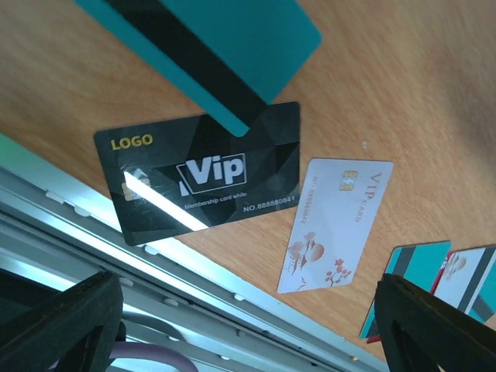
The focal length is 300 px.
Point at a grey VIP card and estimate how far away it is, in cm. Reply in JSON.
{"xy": [181, 176], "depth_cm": 12.9}
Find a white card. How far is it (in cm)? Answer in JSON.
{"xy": [343, 190], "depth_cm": 16.1}
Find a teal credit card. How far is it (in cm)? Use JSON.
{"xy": [231, 53], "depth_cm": 11.4}
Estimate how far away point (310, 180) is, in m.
0.151
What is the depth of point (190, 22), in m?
0.106
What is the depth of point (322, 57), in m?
0.127
